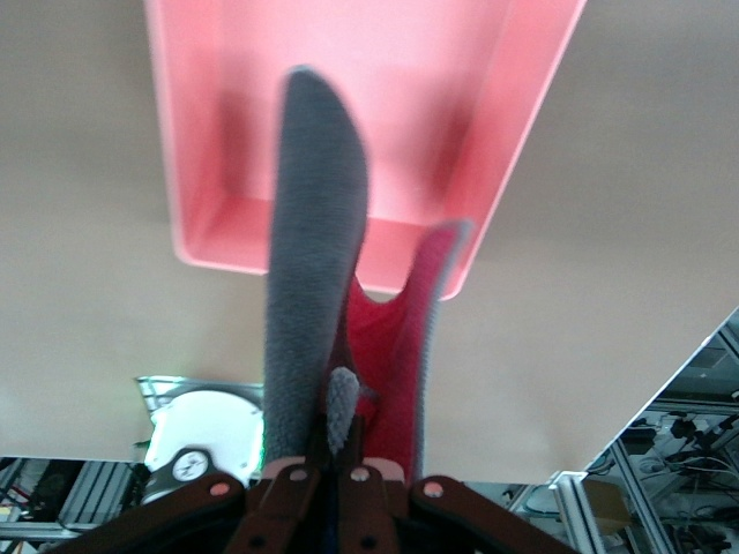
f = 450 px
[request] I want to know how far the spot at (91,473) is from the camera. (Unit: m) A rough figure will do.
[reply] about 1.45 m
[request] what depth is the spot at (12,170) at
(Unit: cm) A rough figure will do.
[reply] about 43 cm
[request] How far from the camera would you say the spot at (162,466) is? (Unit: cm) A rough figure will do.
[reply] about 59 cm
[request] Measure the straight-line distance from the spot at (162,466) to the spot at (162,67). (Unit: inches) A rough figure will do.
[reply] about 20 in
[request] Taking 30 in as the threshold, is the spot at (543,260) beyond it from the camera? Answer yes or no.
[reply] no
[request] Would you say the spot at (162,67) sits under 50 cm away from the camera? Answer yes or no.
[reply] yes
